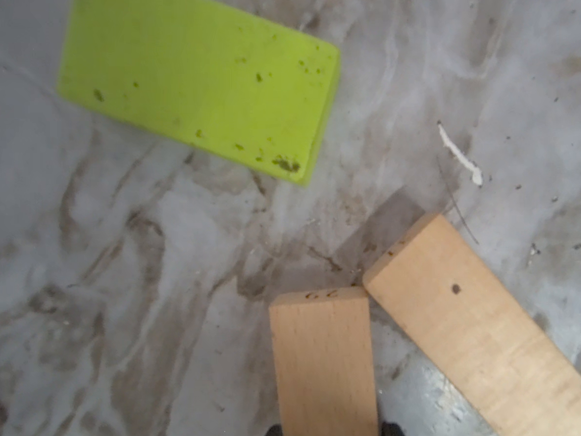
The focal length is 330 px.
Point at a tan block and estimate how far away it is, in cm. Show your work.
Position in the image: (327, 366)
Edge pixels: (280, 418), (377, 411)
Apparent size = √((377 - 280)² + (418 - 411)²) = 97 px
True size ≈ 2.5 cm
Depth = focal length × true size / apparent size = 330 × 2.5 / 97 = 8.5 cm
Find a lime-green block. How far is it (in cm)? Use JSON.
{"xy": [194, 70], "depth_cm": 7.5}
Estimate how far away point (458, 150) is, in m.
0.090
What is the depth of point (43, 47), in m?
0.089
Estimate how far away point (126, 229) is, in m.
0.095
